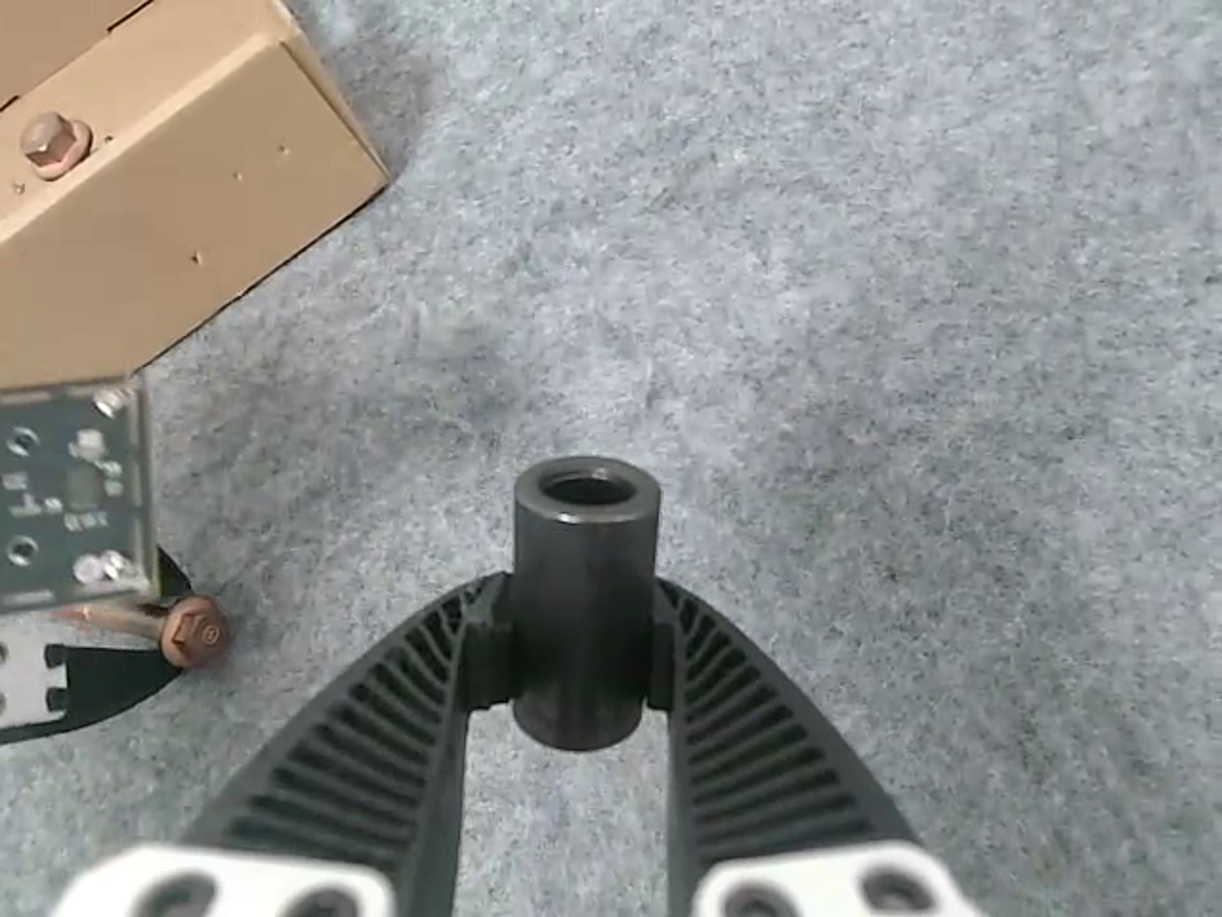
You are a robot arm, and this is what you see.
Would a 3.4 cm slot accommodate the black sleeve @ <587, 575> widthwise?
yep
